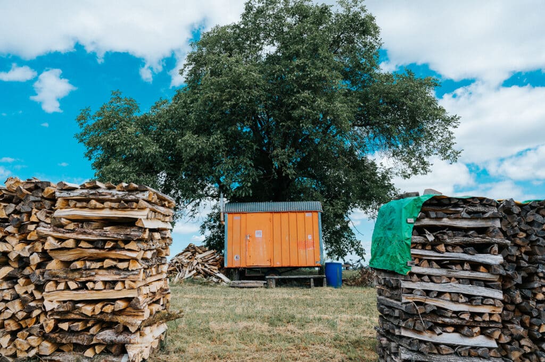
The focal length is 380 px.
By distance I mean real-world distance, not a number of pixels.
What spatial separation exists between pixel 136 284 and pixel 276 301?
5499 millimetres

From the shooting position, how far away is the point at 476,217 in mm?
4977

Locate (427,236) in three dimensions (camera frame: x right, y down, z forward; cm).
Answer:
(200, 72, 490)

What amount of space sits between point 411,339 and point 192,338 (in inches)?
137

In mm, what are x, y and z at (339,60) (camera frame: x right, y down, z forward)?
(3271, -5890, 18516)

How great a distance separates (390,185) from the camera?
61.6ft

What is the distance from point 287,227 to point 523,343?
30.5ft

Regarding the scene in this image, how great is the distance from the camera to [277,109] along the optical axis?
16984mm

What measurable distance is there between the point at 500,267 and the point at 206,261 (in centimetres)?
1261

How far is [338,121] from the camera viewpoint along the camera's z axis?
15.6 m

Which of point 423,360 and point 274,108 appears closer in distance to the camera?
point 423,360

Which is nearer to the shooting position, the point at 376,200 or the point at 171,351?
the point at 171,351

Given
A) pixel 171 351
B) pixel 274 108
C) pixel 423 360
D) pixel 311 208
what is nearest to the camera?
pixel 423 360

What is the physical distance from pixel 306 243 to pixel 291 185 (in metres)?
4.26

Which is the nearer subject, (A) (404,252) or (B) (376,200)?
(A) (404,252)

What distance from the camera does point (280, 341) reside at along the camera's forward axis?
614 centimetres

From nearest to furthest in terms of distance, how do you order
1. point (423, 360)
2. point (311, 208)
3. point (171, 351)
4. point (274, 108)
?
point (423, 360) → point (171, 351) → point (311, 208) → point (274, 108)

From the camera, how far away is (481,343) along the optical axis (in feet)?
15.8

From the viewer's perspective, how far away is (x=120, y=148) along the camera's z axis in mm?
15734

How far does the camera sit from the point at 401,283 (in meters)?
4.91

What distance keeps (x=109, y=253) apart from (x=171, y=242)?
1492mm

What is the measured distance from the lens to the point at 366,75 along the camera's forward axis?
19.1m

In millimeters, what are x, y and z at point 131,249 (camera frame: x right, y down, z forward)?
(-1883, 915, 5039)
